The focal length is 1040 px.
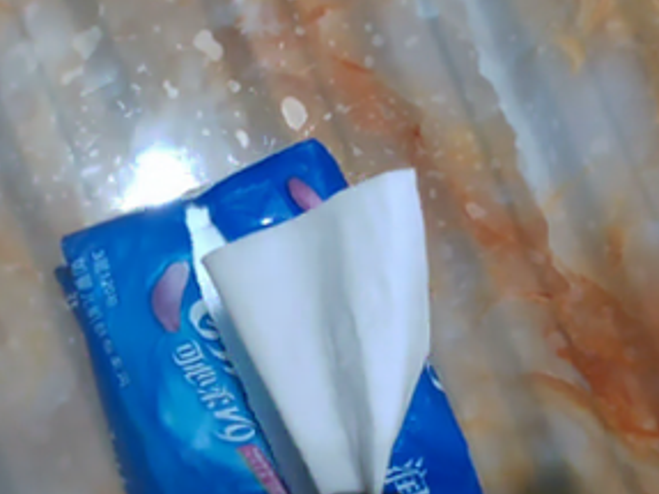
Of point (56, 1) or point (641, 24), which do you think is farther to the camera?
point (641, 24)

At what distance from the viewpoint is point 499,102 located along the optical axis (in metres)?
0.381

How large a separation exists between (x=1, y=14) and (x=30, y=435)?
0.150 metres

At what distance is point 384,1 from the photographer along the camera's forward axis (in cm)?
37.9

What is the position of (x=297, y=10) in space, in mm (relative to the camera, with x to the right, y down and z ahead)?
(-12, -84, 375)

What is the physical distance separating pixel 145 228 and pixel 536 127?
151 mm

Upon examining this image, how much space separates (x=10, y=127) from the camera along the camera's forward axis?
0.359 metres

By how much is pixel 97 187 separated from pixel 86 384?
2.74 inches

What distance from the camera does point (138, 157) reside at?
1.191 feet

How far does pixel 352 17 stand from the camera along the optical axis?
0.377 m

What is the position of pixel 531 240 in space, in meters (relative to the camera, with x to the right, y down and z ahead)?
(0.070, -0.002, 0.378)

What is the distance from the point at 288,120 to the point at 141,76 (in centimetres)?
5.5

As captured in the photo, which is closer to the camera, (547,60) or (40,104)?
(40,104)

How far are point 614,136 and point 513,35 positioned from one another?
0.050 meters

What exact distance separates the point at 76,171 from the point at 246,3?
0.280 feet

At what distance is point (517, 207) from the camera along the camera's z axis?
0.378 meters

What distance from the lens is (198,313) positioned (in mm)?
300

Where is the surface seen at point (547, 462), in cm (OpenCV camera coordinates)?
(7.5, 7.5, 37.3)

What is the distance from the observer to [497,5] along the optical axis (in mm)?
384

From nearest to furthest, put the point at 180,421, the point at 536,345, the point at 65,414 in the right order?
the point at 180,421, the point at 65,414, the point at 536,345

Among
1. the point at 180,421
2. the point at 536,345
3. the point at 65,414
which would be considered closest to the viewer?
the point at 180,421

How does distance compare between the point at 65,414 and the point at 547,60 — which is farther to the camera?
the point at 547,60

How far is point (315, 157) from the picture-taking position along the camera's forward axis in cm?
32.4
